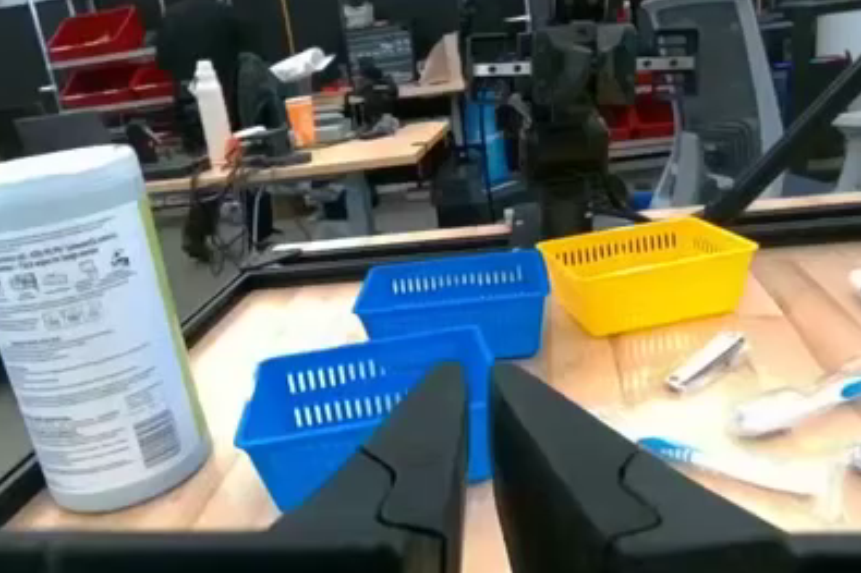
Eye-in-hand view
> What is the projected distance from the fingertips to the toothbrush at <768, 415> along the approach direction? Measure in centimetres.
About 28.2 cm along the axis.
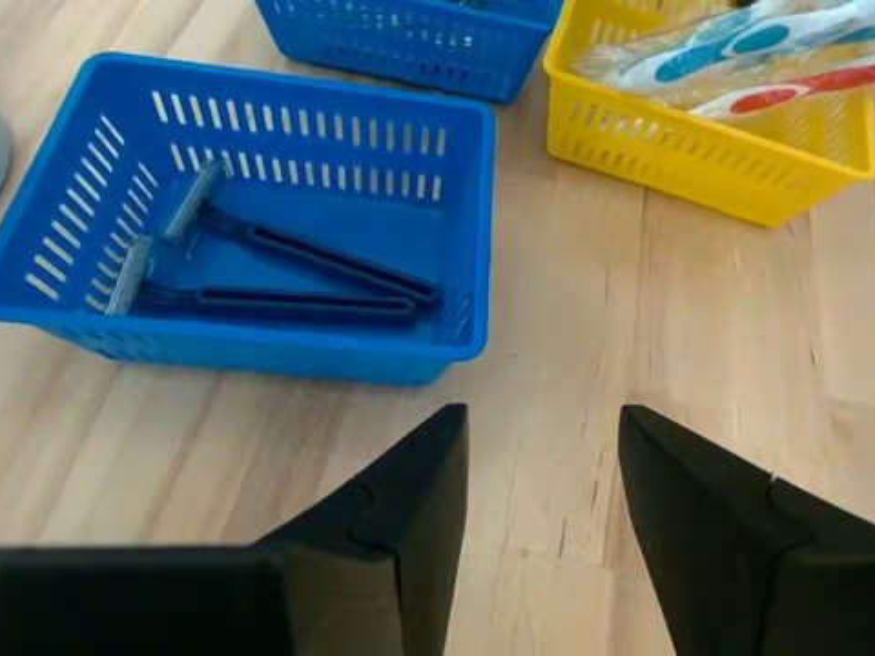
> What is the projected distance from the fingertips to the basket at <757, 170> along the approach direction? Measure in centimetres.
About 18.2 cm along the axis.
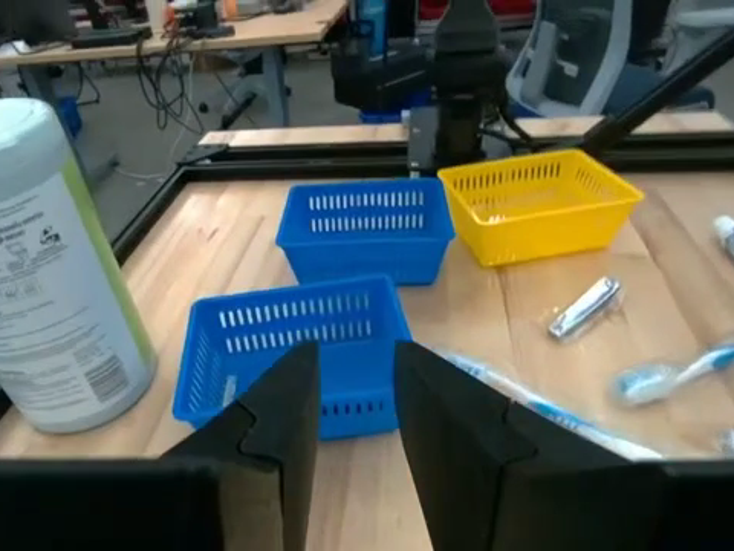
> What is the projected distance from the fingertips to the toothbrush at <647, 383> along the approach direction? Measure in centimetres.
About 20.0 cm along the axis.
